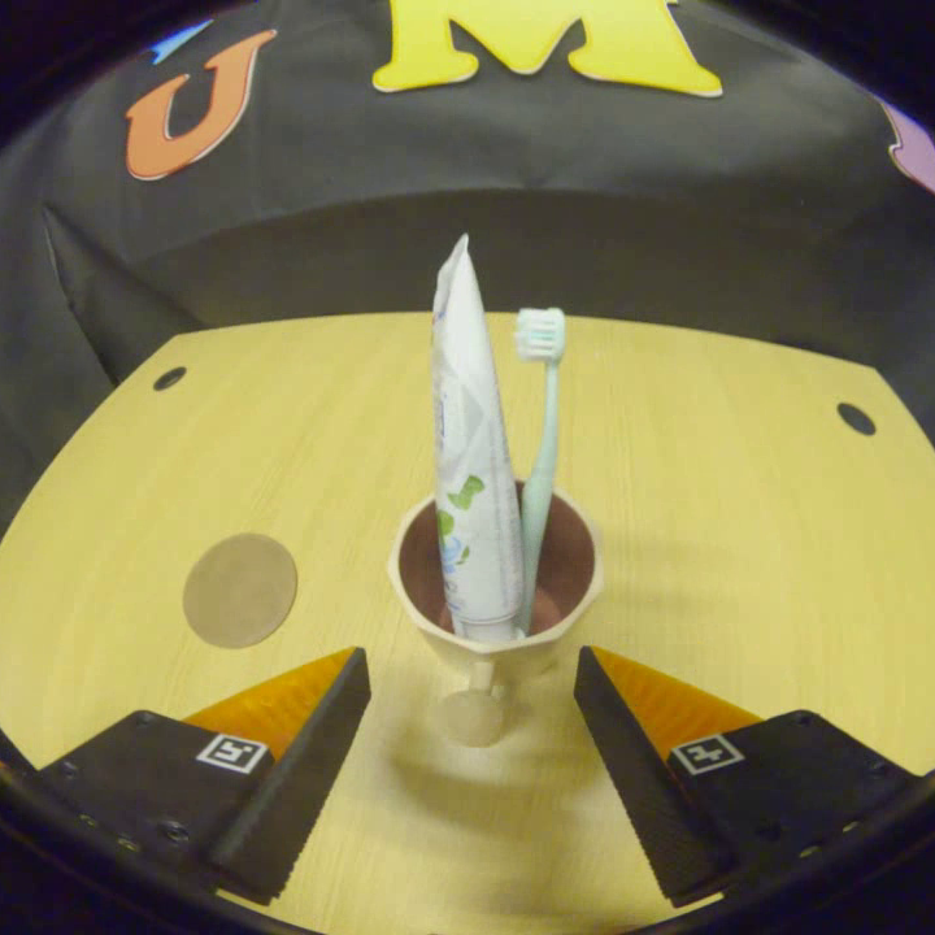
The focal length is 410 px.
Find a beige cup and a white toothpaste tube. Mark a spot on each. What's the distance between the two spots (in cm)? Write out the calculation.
Beige cup: at (483, 655), depth: about 12.3 cm
White toothpaste tube: at (470, 440), depth: about 12.4 cm
Gap across the image: about 7.7 cm
Depth gap = 12.4 - 12.3 = 0.1 cm
Total distance = sqrt(gap across the image^2 + depth gap^2) = sqrt(7.7^2 + 0.1^2) = 7.7 cm
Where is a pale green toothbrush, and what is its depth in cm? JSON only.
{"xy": [542, 477], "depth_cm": 15.2}
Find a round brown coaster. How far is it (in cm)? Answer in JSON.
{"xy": [238, 591], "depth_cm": 22.9}
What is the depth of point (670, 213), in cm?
27.9
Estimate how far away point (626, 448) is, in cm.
29.5
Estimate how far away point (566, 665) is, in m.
0.19
